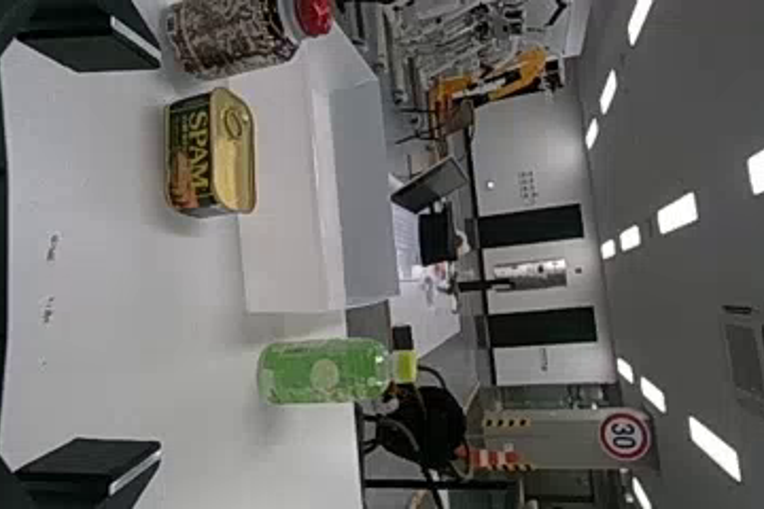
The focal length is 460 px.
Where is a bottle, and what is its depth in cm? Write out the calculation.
Pixel: (325, 370)
Opposite edges: (257, 373), (414, 368)
Size in pixels = sqrt((414 - 257)^2 + (373 - 368)^2) = 157 px
Physical size ≈ 15.6 cm
Depth = focal length * physical size / size in pixels = 460 * 15.6 / 157 = 45.7 cm
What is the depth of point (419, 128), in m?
5.305
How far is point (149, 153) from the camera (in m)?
0.351
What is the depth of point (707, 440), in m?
4.603
